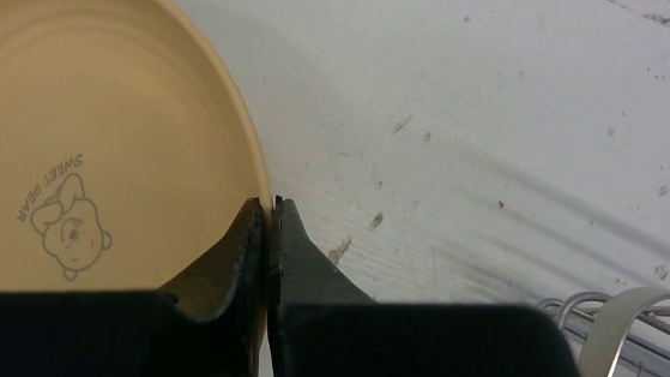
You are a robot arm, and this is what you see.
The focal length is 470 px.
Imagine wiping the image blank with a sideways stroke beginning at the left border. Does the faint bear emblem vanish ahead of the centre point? Yes.
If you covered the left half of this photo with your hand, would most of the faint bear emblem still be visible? No.
